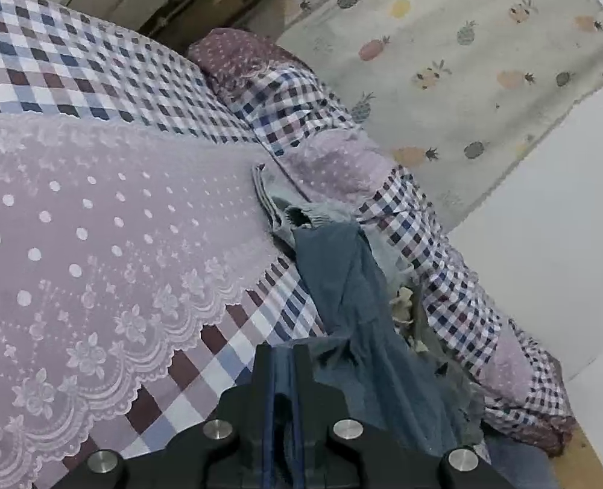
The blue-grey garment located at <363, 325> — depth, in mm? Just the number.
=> 533
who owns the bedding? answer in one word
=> unknown
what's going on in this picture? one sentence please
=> a dark gripper is pointed at some crumpled clothes lying on a bed with checked and lacy bedding, with a fruit-patterned cloth hanging behind.
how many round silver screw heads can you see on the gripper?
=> there are four of them.
